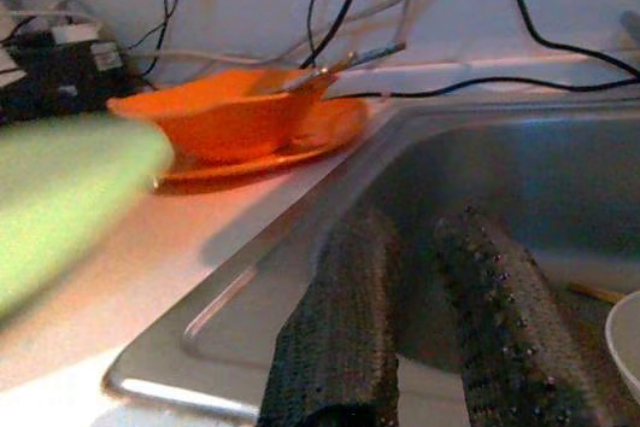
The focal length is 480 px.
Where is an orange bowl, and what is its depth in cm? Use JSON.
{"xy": [218, 118], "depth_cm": 35.3}
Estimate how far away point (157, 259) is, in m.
0.269
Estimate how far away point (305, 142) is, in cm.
43.1
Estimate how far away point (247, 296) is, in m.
0.223
